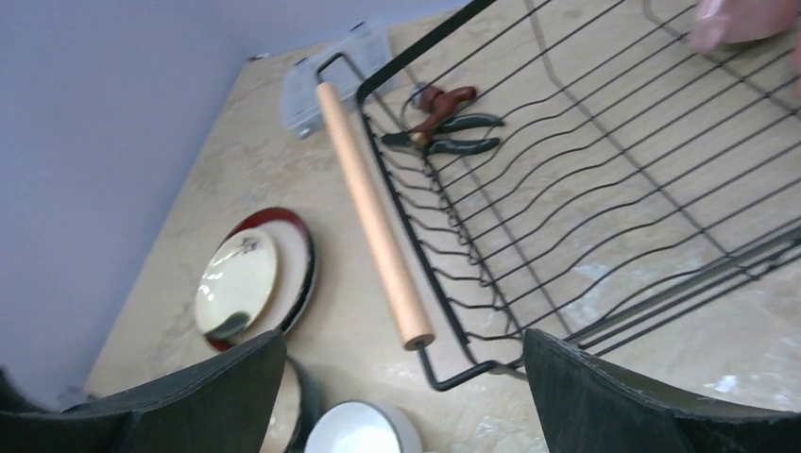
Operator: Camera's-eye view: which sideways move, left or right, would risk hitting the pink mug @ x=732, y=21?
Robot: Right.
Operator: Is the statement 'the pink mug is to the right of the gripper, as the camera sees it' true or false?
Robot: True.
